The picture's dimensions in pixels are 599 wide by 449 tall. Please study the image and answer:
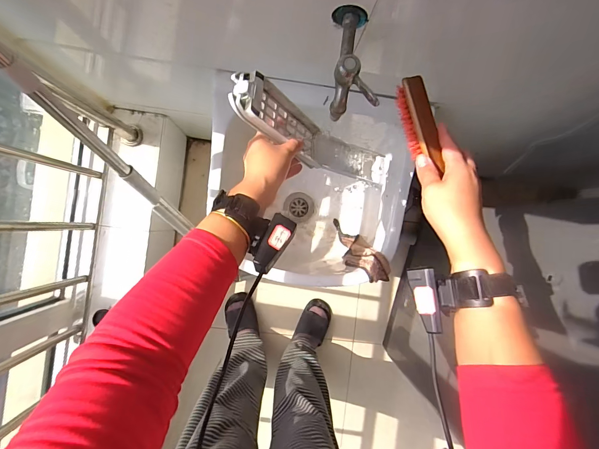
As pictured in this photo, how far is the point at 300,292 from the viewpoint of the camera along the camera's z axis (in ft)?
4.197

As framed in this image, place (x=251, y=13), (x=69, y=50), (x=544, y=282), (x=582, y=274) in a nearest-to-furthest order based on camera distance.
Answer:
1. (x=582, y=274)
2. (x=544, y=282)
3. (x=251, y=13)
4. (x=69, y=50)

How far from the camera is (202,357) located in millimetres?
1207

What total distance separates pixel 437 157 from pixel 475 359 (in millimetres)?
227

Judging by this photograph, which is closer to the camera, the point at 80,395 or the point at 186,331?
the point at 80,395

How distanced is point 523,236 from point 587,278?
182 mm

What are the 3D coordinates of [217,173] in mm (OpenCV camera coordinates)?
(-173, -107, 708)

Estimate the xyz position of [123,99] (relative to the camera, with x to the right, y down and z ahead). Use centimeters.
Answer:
(-51.0, -36.5, 97.7)

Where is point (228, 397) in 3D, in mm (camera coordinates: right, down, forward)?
(-190, 461, 897)

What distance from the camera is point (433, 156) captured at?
0.407 m

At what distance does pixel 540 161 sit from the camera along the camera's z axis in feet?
4.263

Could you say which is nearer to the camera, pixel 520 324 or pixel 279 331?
pixel 520 324

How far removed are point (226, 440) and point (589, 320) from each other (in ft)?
2.316

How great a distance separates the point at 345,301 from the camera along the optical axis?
1.285 meters

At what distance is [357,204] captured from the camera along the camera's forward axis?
96.5 cm

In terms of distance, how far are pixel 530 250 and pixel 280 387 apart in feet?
2.505

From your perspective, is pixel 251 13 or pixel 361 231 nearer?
pixel 251 13

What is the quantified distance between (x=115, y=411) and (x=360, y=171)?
50.3 cm

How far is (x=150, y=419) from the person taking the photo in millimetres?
243

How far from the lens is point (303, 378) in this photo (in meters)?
1.010

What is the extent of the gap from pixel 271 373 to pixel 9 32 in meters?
1.107

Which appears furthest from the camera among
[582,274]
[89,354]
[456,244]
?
[582,274]

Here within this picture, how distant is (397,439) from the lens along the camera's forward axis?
4.347 ft
